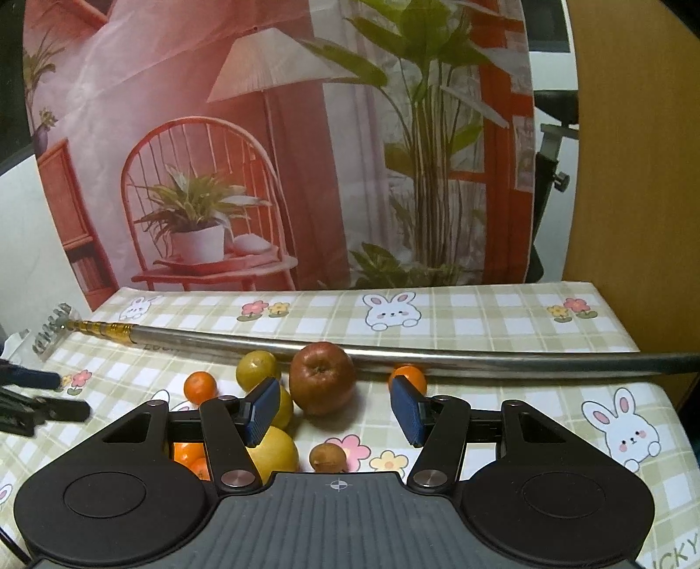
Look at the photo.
1. quick q: the red apple located at (323, 377) farther from cam than the surface at (245, 189)?
(1) No
(2) Yes
1
2. How far is it from the red apple located at (323, 377) over to the surface at (592, 130)?
(1) 48.4 cm
(2) 69.4 cm
1
3. What's the depth of the surface at (256, 556) in this frame?
(1) 3.7 cm
(2) 9.3 cm
(3) 5.9 cm
1
4. What's the range from the camera to the surface at (496, 266)?
(1) 35.1 cm
(2) 117.0 cm
(3) 64.0 cm
3
5. What's the as-the-crow-flies distance from the surface at (282, 166) to the surface at (245, 189)?
(1) 9.2 cm
(2) 4.6 cm
1
6. how far away is the surface at (592, 130) from the camera in this shot
(1) 7.6 cm
(2) 30.5 cm
(3) 15.2 cm
(4) 3.8 cm
2
7. How far from the camera would you say the surface at (282, 166) is?
(1) 87.9 cm
(2) 26.3 cm
(3) 39.3 cm
(4) 58.8 cm
4
